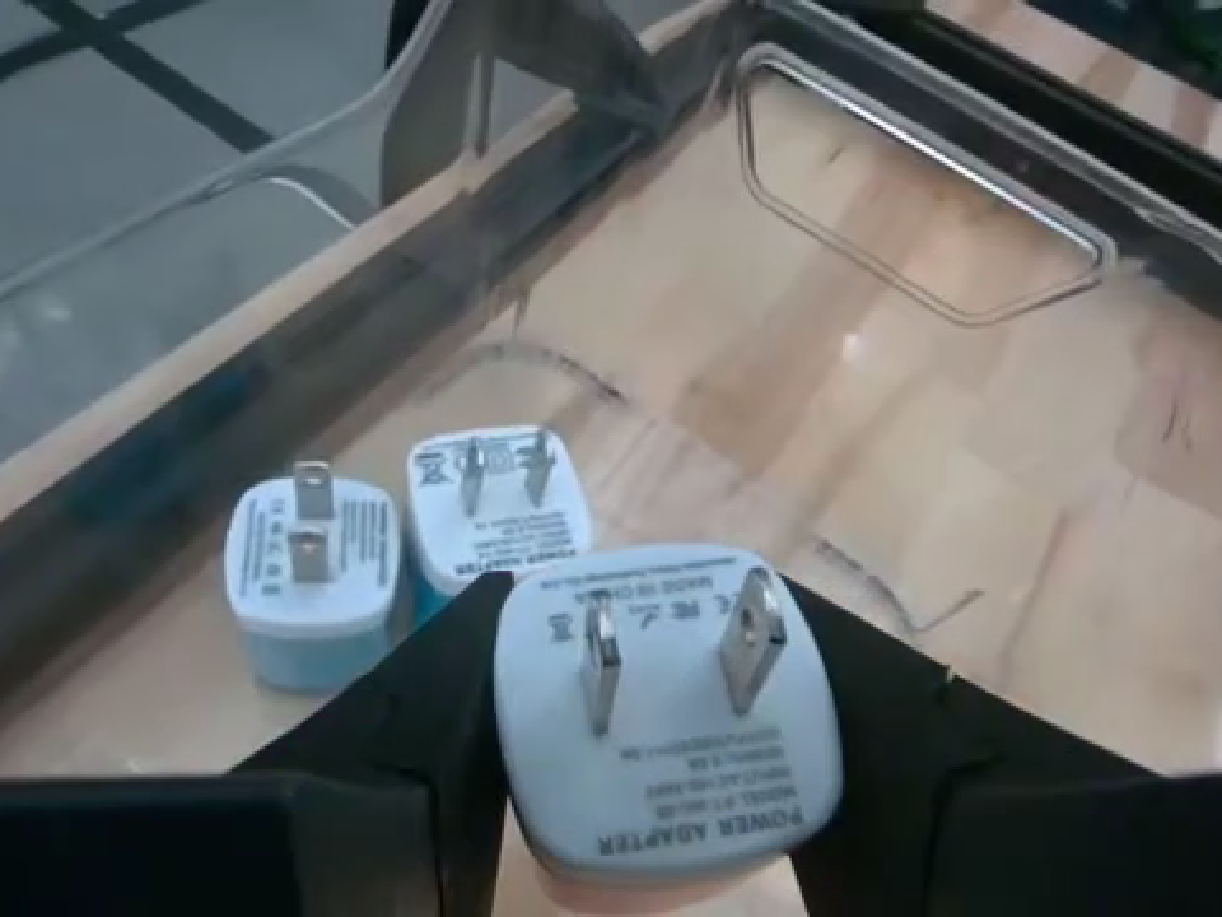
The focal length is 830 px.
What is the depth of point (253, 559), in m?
0.144
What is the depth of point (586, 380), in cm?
22.8
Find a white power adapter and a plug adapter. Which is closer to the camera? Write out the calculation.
White power adapter: at (663, 683), depth: about 7.6 cm
Plug adapter: at (311, 543), depth: about 14.6 cm
Compare the depths: 7.6 < 14.6
Closer: white power adapter
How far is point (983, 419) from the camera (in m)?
0.254
